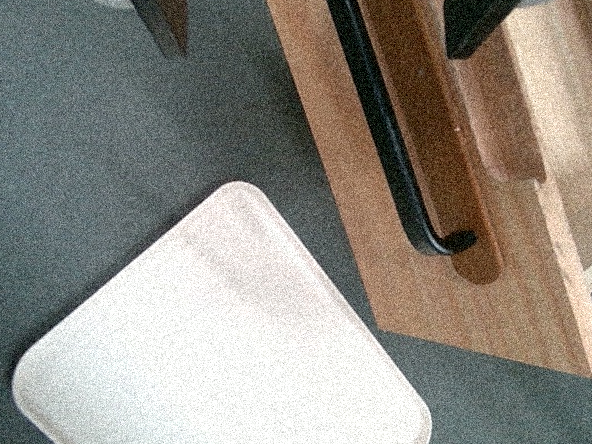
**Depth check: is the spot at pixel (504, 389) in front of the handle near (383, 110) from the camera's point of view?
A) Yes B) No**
B

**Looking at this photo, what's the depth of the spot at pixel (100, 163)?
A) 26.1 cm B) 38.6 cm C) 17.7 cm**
B

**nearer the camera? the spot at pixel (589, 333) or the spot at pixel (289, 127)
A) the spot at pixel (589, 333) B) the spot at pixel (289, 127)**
A

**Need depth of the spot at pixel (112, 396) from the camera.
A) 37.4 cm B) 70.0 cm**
A

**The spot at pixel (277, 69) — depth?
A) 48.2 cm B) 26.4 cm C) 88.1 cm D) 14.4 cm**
A

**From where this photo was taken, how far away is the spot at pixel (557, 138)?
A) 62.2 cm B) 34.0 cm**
B

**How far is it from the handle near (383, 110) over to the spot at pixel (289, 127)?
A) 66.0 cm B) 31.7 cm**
B

